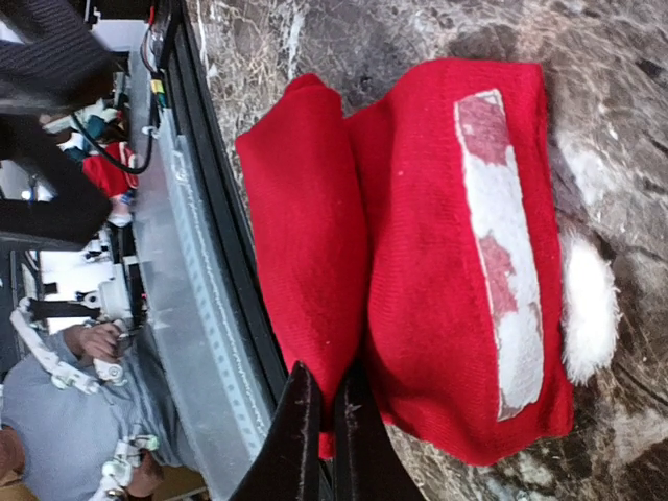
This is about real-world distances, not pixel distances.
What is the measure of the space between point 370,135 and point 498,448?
73mm

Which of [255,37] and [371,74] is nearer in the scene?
[371,74]

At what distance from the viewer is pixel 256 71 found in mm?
144

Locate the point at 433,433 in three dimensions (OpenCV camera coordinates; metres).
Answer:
(0.022, 0.037, 0.064)

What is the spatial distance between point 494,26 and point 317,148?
4.8 centimetres

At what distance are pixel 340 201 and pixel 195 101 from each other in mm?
191

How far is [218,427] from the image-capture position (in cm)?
30.2

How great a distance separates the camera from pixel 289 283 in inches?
3.10

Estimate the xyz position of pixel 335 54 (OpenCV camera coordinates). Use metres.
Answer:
(0.004, -0.062, 0.101)

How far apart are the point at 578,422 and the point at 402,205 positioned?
60 millimetres

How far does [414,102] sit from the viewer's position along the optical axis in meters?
0.062

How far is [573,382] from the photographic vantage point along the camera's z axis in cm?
5.8

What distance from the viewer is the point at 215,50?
0.596 ft

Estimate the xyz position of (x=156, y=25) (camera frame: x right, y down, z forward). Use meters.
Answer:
(-0.161, -0.217, 0.271)

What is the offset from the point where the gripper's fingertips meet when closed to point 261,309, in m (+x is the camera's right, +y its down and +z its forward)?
(-0.033, -0.001, 0.097)

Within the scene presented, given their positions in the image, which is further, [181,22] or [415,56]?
[181,22]

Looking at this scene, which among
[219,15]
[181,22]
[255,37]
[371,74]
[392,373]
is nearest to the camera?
[392,373]

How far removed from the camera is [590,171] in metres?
0.051

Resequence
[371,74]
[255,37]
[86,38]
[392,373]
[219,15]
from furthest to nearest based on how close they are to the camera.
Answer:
[219,15] > [255,37] > [371,74] > [392,373] > [86,38]

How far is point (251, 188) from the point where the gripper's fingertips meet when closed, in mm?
51

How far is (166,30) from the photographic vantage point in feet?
0.803

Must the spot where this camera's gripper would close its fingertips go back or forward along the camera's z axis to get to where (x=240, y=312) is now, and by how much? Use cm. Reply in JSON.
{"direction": "forward", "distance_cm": 12.3}

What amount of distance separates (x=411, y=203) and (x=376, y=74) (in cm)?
4.9

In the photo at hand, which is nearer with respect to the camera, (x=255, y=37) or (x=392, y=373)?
(x=392, y=373)

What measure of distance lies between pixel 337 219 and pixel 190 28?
238 mm

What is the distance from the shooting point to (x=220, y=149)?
188 millimetres

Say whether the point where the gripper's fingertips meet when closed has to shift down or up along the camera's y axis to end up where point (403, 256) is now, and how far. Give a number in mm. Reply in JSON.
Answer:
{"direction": "up", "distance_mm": 29}
